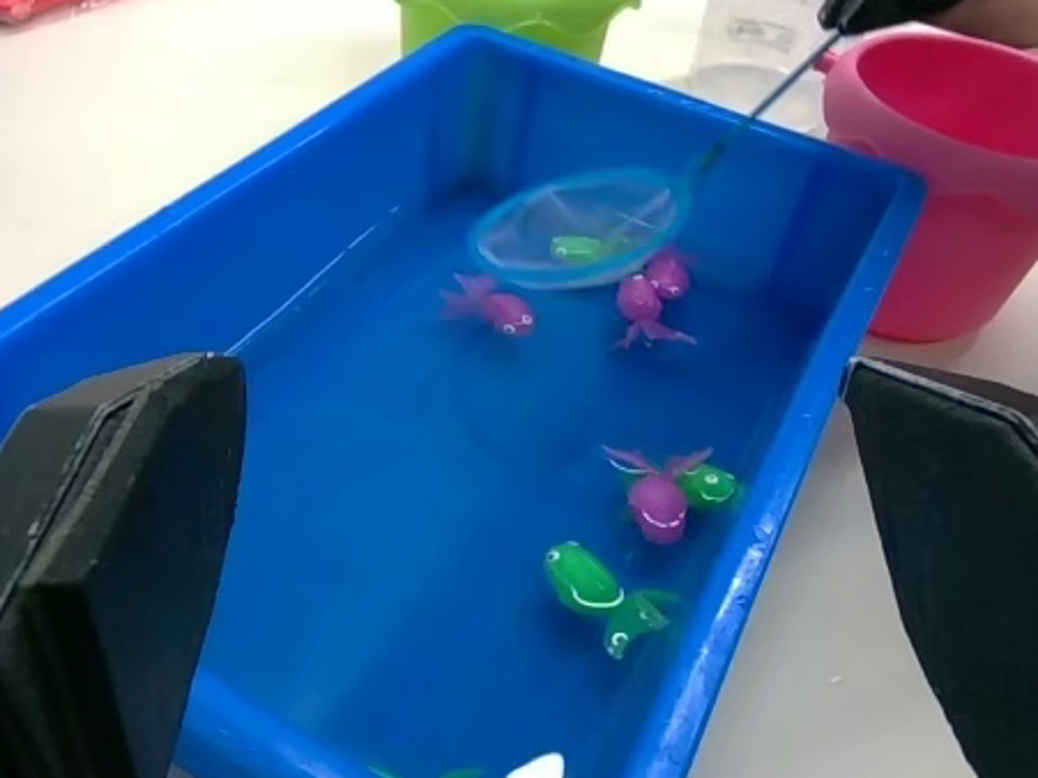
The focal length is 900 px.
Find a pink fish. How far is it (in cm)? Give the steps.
Pixel: (509, 316)
Edge pixels: (450, 290), (533, 316)
Apparent size = sqrt((533 - 450)^2 + (316 - 290)^2) = 87 px
Actual size ≈ 3.5 cm
Depth = focal length * actual size / apparent size = 900 * 3.5 / 87 = 36.2 cm
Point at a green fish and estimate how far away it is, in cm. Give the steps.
Pixel: (585, 585)
Edge pixels: (546, 574), (651, 630)
Apparent size = sqrt((651 - 546)^2 + (630 - 574)^2) = 119 px
Actual size ≈ 3.2 cm
Depth = focal length * actual size / apparent size = 900 * 3.2 / 119 = 24.2 cm
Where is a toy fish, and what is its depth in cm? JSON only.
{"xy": [638, 298], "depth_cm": 34.6}
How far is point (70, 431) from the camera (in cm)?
6.8
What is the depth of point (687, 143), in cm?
34.0
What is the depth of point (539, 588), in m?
0.26
